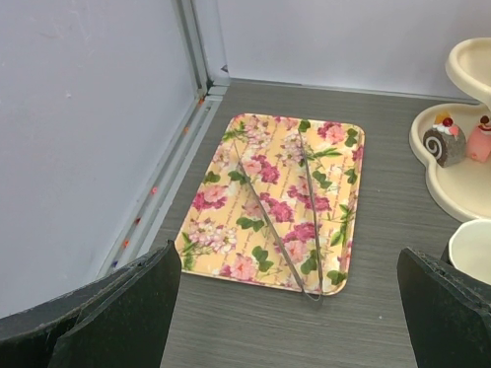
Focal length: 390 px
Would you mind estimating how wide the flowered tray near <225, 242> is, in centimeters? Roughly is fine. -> 22 centimeters
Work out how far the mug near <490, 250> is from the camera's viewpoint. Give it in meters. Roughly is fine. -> 0.37 meters
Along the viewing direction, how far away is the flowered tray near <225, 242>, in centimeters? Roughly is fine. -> 48 centimeters
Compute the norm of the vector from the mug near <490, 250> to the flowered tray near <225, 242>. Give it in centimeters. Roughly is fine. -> 30 centimeters
